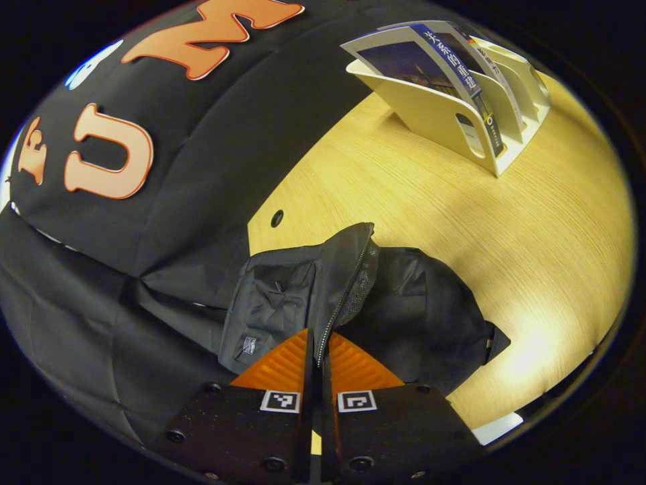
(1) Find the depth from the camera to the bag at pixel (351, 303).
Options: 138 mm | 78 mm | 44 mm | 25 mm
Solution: 138 mm
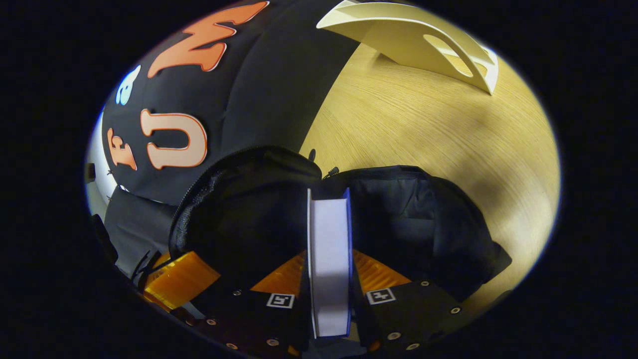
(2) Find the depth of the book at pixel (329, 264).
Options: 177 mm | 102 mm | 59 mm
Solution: 102 mm
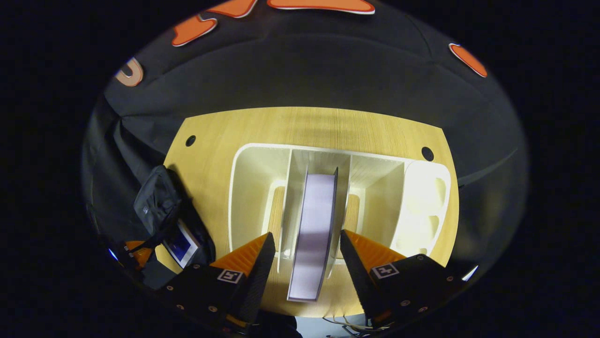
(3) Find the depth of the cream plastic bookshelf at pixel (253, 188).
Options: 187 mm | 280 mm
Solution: 280 mm
